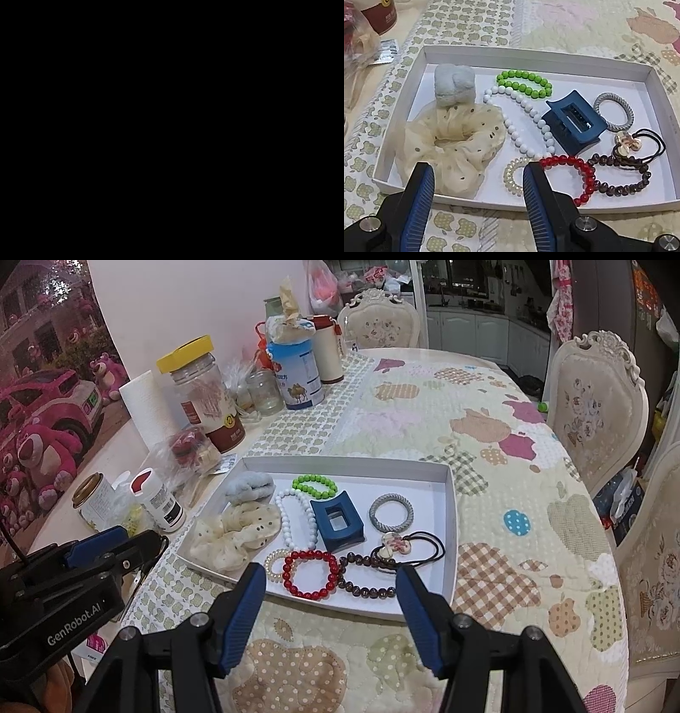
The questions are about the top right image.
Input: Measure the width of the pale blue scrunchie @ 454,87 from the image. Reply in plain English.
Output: Edge to edge, the pale blue scrunchie @ 454,87 spans 4.3 cm.
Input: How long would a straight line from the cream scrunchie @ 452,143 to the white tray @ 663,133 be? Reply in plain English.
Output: Going straight from the cream scrunchie @ 452,143 to the white tray @ 663,133 covers 26.8 cm.
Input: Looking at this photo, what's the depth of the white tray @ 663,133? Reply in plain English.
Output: The white tray @ 663,133 lies at roughly 31.4 cm from the camera.
